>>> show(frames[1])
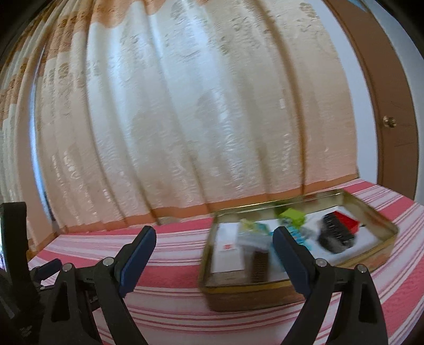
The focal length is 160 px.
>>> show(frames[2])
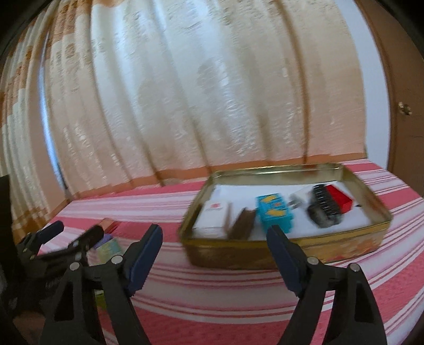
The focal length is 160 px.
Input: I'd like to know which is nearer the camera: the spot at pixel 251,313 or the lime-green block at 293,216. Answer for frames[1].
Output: the spot at pixel 251,313
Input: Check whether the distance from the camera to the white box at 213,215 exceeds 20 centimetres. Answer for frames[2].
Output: yep
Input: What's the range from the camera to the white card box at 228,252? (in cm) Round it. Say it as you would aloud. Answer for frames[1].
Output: twenty-two centimetres
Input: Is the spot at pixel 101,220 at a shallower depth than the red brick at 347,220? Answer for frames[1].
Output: nope
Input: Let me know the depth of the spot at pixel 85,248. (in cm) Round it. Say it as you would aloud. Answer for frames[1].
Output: thirty-two centimetres
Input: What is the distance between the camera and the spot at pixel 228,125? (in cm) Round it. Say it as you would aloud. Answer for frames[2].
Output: thirty-seven centimetres
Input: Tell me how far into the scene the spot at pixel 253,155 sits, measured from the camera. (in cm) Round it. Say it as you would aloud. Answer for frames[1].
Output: thirty-seven centimetres
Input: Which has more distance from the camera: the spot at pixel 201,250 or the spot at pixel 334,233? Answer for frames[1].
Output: the spot at pixel 201,250
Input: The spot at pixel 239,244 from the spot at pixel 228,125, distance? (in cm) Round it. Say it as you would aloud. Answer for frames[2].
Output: twenty-nine centimetres
